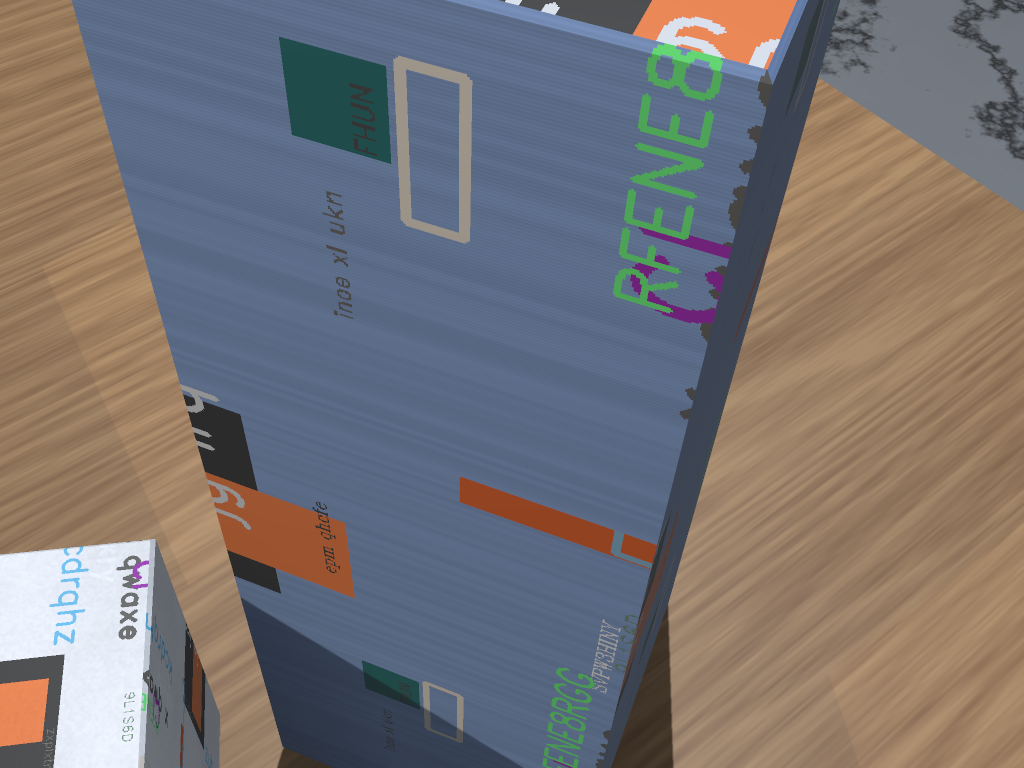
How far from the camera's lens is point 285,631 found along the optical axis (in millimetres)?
224

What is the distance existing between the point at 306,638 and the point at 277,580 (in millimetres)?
20

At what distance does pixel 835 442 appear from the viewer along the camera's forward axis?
0.339 m

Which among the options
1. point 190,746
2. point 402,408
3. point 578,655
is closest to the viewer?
point 402,408

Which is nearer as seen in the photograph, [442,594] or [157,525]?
[442,594]

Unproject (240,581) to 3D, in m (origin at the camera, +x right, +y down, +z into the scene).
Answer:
(-0.049, 0.036, 0.215)

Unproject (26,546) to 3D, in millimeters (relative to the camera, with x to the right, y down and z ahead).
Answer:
(-126, 42, 307)

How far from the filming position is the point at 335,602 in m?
0.207

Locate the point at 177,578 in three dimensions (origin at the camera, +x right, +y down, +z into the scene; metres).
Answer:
(-0.086, 0.050, 0.303)

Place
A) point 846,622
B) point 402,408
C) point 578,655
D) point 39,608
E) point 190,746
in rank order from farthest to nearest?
point 846,622
point 190,746
point 39,608
point 578,655
point 402,408

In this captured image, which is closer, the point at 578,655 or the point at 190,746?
the point at 578,655

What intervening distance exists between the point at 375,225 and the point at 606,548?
5.8 centimetres

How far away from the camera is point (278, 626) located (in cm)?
22.4

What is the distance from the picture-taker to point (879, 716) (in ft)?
0.939

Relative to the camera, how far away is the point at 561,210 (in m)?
0.119

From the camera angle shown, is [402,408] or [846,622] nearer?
[402,408]

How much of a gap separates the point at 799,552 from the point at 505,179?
0.221m

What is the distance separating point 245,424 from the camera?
0.174 meters

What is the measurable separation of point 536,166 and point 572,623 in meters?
0.087

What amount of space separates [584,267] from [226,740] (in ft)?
0.639

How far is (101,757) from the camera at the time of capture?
0.630 ft

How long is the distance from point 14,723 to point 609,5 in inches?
6.15

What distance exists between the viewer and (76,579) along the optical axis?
21.2 centimetres
